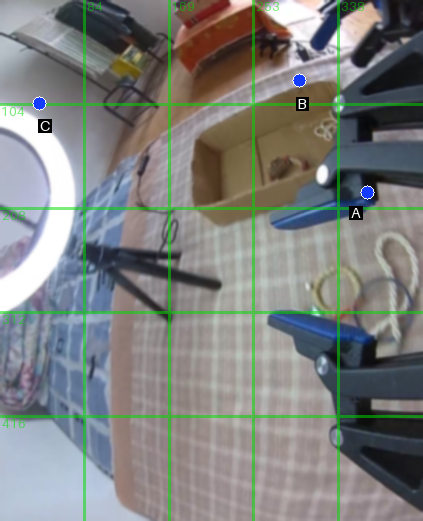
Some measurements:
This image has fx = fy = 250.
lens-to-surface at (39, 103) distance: 1297 millimetres
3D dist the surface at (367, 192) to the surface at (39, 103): 2264 millimetres
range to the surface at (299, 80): 382 millimetres
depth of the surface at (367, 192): 65 millimetres
